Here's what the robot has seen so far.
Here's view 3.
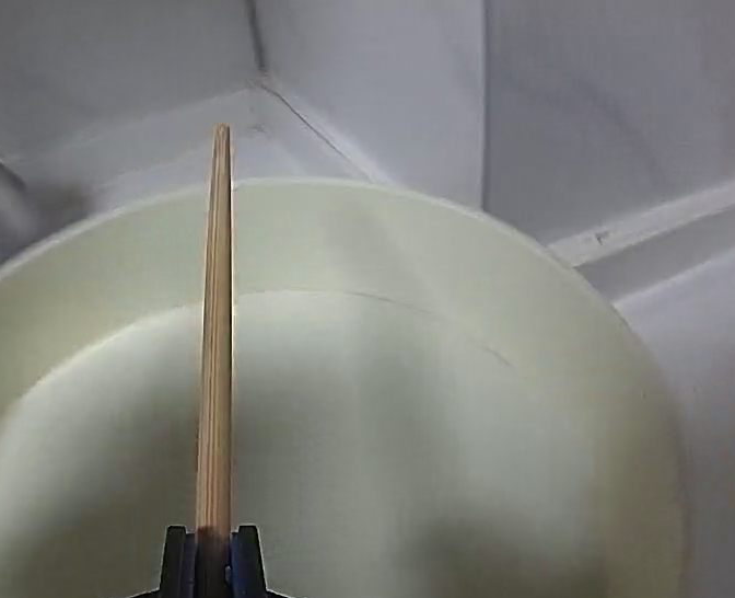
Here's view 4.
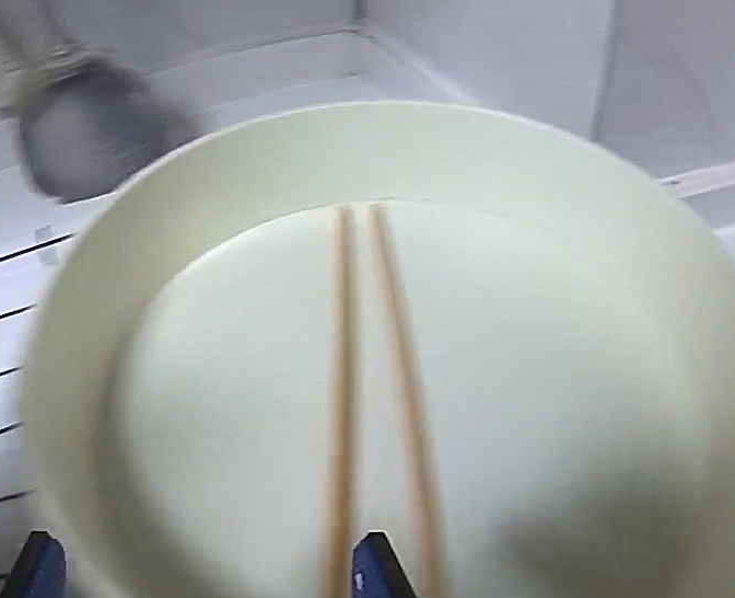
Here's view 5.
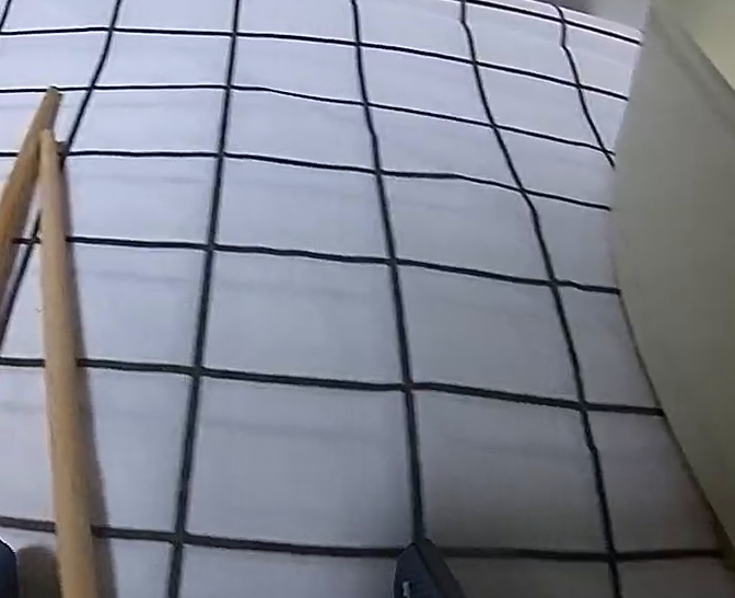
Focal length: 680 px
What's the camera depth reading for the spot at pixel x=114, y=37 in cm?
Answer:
23.0
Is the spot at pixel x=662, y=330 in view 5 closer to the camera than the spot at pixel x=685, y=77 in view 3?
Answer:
Yes
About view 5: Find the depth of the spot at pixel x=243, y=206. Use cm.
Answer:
18.0
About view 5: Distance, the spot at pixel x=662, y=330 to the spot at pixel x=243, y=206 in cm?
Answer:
11.3
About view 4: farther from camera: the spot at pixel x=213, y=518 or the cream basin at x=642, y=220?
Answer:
cream basin at x=642, y=220
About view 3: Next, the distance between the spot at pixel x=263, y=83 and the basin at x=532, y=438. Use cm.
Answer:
33.0
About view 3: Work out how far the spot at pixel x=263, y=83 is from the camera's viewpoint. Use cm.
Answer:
47.1
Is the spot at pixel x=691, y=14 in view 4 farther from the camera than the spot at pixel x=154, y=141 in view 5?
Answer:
Yes
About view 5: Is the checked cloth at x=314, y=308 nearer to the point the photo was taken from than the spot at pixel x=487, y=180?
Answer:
Yes
